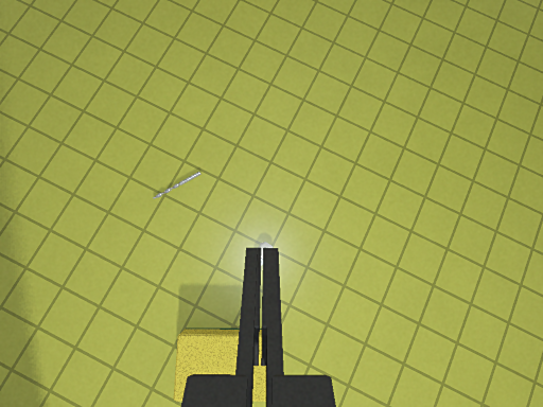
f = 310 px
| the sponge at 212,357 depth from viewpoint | 0.36 m. |
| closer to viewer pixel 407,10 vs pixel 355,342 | Pixel 355,342. |
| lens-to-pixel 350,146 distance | 0.45 m. |
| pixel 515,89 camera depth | 0.48 m. |
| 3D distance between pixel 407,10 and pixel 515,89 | 0.21 m. |
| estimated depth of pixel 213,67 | 0.46 m. |
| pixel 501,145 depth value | 0.46 m. |
